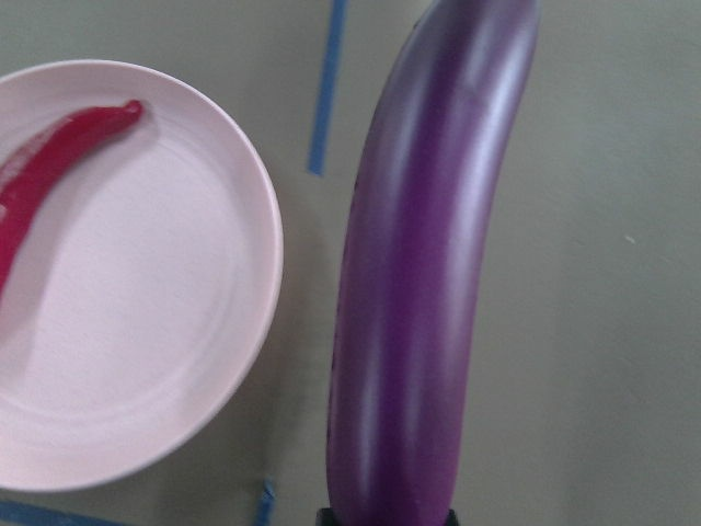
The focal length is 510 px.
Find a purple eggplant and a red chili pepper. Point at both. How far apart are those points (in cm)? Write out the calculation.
Purple eggplant: at (427, 274), depth ≈ 9.9 cm
Red chili pepper: at (55, 164), depth ≈ 27.4 cm
Difference across the image ≈ 18.3 cm
Depth difference = 27.4 − 9.9 = 17.5 cm
Distance = √(difference across the image² + depth difference²) = √(18.3² + 17.5²) = 25.3 cm
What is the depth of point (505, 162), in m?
0.294
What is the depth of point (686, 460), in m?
0.253
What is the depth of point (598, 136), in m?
0.298
